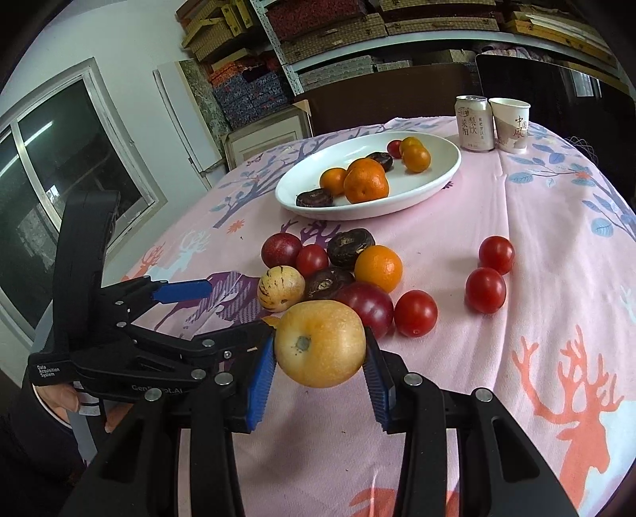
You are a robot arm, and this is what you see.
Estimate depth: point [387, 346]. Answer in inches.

~6.0 in

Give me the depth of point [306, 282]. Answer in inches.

~7.8 in

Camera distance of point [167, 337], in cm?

~11.3 cm

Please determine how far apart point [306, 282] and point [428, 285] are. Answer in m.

~0.097 m

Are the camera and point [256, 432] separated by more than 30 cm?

no

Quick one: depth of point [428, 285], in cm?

~17.4 cm

